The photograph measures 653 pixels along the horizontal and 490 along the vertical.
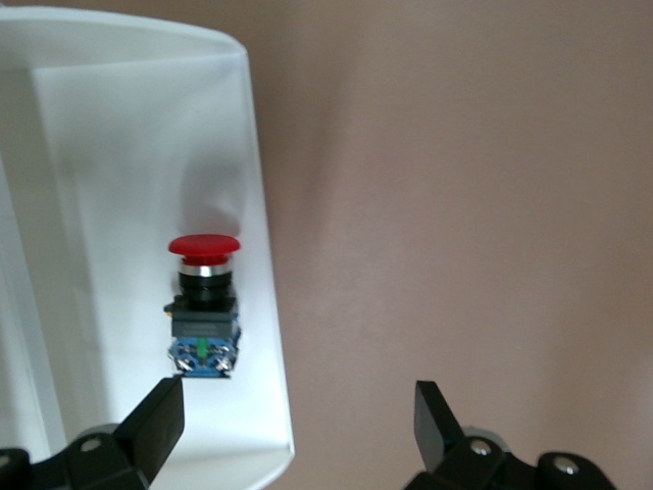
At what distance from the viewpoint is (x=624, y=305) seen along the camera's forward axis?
42.1 centimetres

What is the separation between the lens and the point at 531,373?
1.392 feet

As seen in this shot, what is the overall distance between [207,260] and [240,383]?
0.09 metres

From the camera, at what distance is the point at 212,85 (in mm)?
224

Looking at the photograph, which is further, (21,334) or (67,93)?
(67,93)

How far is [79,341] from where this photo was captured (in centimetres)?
23.8

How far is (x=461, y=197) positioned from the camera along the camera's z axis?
0.39m

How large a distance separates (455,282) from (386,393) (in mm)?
138

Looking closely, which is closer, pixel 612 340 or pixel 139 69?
pixel 139 69

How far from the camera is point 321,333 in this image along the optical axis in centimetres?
40.3

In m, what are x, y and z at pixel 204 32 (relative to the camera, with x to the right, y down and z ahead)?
(-0.065, -0.112, 0.204)

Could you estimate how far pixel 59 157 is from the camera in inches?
8.82

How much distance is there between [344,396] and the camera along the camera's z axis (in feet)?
1.36

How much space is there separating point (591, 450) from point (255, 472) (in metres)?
0.41

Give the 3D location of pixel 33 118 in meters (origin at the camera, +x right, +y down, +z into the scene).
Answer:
(-0.166, -0.072, 0.219)

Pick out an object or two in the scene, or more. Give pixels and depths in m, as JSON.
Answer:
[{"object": "red button", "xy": [204, 307], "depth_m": 0.216}]

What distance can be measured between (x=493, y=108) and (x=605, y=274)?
213mm

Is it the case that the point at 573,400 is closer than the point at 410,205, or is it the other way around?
the point at 410,205
